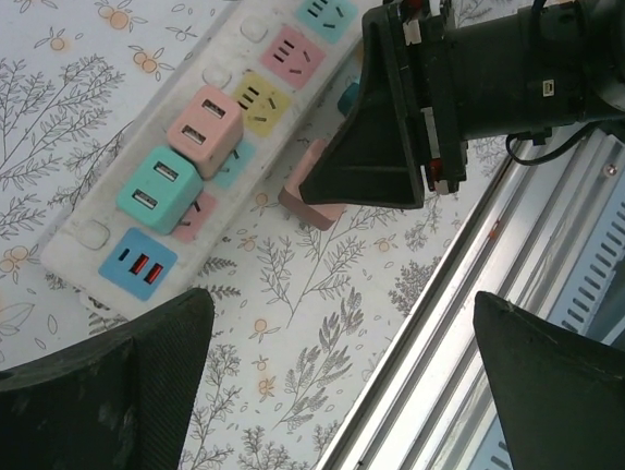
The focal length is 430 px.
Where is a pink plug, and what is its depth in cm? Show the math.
Position in the image: (205, 134)
Opposite edges: (187, 157), (232, 99)
Size in the image = sqrt((232 - 187)^2 + (157 - 99)^2) = 73 px
Physical size ≈ 4.1 cm
Distance from the camera = focal length * physical size / size in the image = 430 * 4.1 / 73 = 24.2 cm
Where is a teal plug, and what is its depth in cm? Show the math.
Position in the image: (163, 187)
Opposite edges: (139, 221), (183, 159)
Size in the image = sqrt((183 - 139)^2 + (221 - 159)^2) = 76 px
Physical size ≈ 3.9 cm
Distance from the camera = focal length * physical size / size in the image = 430 * 3.9 / 76 = 22.1 cm
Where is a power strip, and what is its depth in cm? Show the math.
Position in the image: (100, 249)
Opposite edges: (170, 88), (272, 162)
Size in the image = sqrt((272 - 170)^2 + (162 - 88)^2) = 126 px
Physical size ≈ 8.0 cm
Distance from the camera = focal length * physical size / size in the image = 430 * 8.0 / 126 = 27.3 cm
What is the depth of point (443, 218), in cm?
33.5
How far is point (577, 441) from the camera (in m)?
0.081
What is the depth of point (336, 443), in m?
0.305
